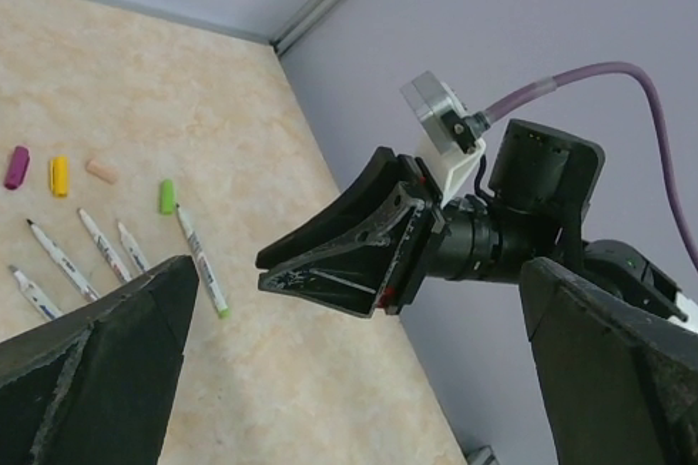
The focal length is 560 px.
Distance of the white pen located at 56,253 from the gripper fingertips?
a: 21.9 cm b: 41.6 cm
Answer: b: 41.6 cm
